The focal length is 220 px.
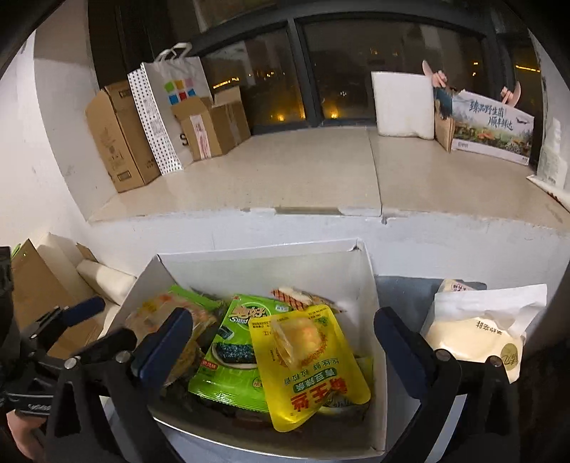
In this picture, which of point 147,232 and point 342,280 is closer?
point 342,280

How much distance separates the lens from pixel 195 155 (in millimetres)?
642

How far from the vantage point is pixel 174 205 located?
0.396 m

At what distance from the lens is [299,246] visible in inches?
9.62

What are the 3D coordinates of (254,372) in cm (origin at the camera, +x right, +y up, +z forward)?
(-2.3, -11.0, 16.8)

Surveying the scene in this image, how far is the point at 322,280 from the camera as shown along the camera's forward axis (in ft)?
0.873

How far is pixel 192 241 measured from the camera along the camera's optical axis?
0.403 metres

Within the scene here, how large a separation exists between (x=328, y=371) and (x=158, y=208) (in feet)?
1.433

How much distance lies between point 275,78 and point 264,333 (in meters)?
0.796

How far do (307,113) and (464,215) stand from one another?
638 mm

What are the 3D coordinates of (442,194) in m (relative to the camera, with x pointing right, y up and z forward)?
(0.231, 0.074, 0.246)

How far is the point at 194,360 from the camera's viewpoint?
188 mm

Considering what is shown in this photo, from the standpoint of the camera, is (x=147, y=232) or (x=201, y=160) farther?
(x=201, y=160)

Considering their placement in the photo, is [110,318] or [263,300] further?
[110,318]

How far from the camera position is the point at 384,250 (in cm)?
28.2

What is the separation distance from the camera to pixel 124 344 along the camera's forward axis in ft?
0.357

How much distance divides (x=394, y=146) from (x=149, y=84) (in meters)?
0.699

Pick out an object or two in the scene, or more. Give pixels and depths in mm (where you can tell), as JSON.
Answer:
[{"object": "window ledge", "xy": [321, 178]}, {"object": "white foam block", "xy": [403, 103], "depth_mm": 402}, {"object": "tissue pack", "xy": [477, 331]}, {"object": "white box", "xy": [367, 285]}, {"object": "dotted paper bag", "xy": [160, 107], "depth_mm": 492}]
